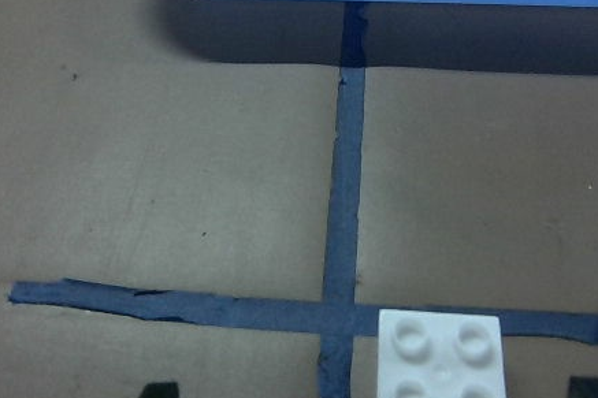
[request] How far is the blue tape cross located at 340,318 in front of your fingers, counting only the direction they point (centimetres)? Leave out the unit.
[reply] 3.4
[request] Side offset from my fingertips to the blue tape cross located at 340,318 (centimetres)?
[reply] left: 0.7
